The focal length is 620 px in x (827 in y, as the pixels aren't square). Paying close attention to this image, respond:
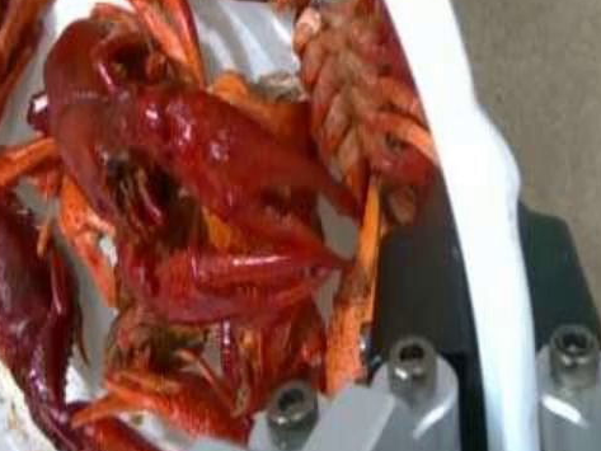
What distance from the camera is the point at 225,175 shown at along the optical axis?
0.474 ft

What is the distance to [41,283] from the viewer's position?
0.618 feet

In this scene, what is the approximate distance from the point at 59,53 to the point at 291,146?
0.069 metres

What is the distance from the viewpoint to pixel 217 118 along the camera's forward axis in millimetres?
144

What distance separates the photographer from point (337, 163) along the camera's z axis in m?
0.146

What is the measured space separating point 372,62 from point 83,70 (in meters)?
0.074

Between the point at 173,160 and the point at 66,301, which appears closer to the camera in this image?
the point at 173,160

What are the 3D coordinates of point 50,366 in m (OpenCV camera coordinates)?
(-0.067, 0.028, 0.188)

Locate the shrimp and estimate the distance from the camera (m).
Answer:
[159,131], 0.150 m

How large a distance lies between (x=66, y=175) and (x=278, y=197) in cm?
6.7

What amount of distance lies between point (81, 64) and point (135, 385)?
0.065m

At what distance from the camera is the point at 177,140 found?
0.148m

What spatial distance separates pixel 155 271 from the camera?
16.3cm

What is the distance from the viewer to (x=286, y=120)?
149 mm

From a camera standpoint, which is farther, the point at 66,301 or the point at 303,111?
the point at 66,301

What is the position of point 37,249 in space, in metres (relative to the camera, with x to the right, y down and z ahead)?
(-0.072, 0.004, 0.189)

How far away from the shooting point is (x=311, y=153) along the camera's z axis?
0.149 metres
